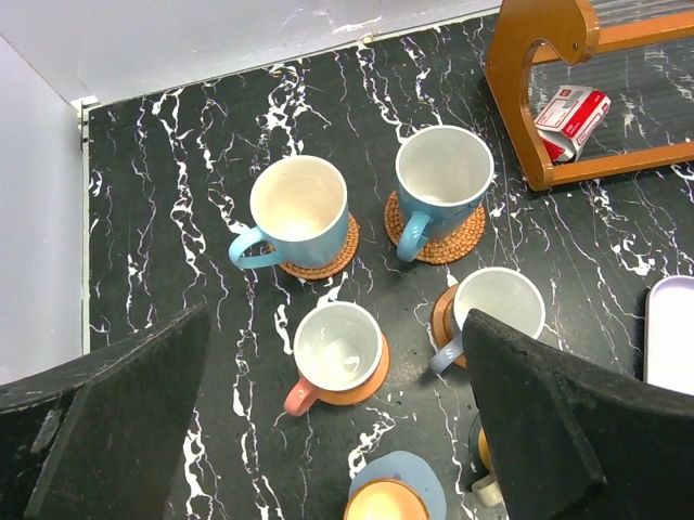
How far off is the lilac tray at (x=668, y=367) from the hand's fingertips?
~392 mm
